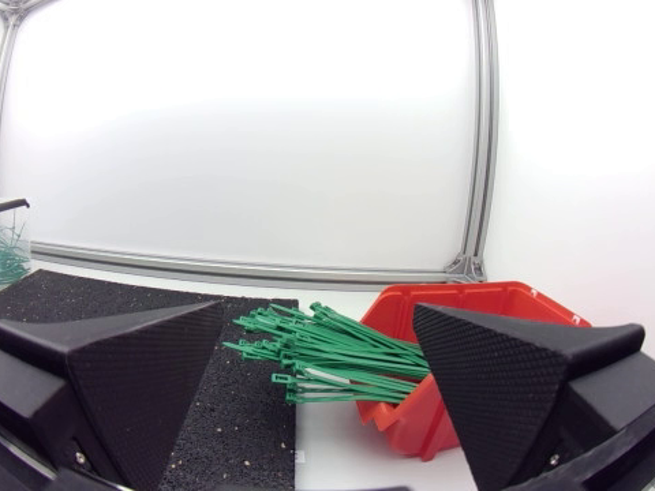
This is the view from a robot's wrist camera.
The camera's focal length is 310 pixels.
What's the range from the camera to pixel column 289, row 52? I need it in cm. about 53.3 centimetres
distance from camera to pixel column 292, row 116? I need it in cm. about 57.1 centimetres
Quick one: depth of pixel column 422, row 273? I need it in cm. about 63.9 centimetres
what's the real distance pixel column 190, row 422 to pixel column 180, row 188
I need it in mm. about 486 millimetres
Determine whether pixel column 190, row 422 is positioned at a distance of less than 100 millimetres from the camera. no
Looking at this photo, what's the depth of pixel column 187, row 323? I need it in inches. about 3.0 inches
